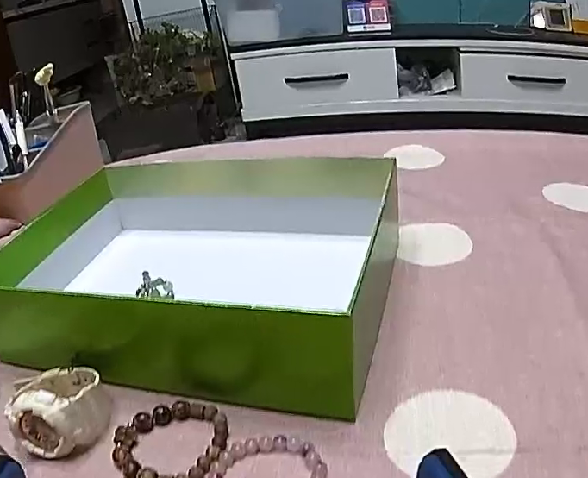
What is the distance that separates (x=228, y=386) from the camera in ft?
0.956

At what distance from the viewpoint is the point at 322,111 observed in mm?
1993

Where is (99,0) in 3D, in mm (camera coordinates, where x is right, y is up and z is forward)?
(-1469, 1960, 3752)

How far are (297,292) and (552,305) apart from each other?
0.624 feet

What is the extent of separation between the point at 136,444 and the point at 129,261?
22.0 centimetres

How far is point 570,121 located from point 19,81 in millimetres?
1947

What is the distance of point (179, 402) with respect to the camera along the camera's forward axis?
0.294 m

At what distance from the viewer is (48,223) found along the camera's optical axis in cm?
41.6

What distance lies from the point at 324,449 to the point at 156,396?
0.113m

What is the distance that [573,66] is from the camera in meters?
1.749

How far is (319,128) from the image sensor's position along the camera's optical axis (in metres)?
2.064

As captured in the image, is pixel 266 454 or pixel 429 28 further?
pixel 429 28

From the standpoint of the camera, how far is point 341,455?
260 mm

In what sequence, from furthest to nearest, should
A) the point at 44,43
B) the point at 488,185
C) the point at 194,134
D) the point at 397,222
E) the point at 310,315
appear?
the point at 44,43
the point at 194,134
the point at 488,185
the point at 397,222
the point at 310,315

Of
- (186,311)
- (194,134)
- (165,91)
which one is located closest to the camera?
(186,311)

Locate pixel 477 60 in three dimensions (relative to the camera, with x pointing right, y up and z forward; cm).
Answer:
(68.4, 66.7, 181.2)

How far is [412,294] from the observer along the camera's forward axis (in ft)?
1.241

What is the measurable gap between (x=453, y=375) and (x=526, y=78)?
72.21 inches

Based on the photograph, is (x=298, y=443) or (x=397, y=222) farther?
(x=397, y=222)

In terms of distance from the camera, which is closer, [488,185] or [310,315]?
[310,315]

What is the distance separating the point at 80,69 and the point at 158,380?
3.847 metres

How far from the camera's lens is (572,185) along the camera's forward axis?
51.7 centimetres

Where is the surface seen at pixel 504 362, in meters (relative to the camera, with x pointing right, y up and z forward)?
(0.133, -0.072, 0.306)
